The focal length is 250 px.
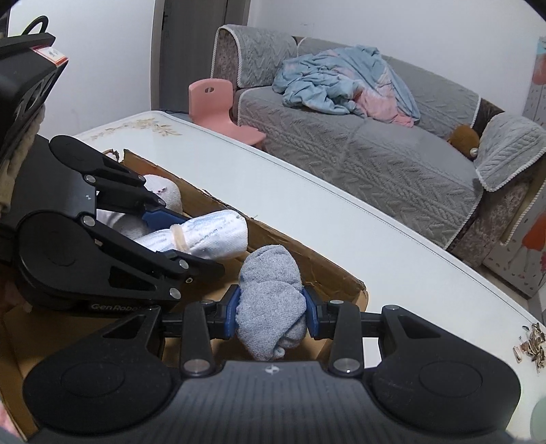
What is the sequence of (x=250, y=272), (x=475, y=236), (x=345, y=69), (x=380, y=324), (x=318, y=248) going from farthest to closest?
(x=345, y=69) → (x=475, y=236) → (x=318, y=248) → (x=250, y=272) → (x=380, y=324)

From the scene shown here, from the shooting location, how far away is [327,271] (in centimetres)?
16.5

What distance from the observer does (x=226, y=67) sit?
95.5 centimetres

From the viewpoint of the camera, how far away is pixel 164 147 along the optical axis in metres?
0.362

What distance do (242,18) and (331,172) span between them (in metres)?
1.239

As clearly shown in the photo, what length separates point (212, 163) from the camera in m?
0.340

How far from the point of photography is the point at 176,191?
193 mm

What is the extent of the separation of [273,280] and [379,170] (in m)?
0.806

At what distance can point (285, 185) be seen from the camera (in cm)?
32.3

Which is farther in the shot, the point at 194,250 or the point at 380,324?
the point at 194,250

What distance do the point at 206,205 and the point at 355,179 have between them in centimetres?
76.8

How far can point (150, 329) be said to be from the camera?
0.230 ft

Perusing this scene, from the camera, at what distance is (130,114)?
3.348ft

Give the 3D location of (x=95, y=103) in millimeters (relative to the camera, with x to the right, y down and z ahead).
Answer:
(-821, -597, 824)

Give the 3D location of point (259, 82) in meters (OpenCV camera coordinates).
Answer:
(-0.074, -0.717, 1.042)

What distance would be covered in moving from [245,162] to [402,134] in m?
0.790

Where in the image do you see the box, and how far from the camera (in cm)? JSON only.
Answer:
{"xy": [327, 269], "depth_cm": 16.4}

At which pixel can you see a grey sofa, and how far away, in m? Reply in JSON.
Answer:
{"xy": [375, 143], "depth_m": 0.775}

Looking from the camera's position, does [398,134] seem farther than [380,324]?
Yes
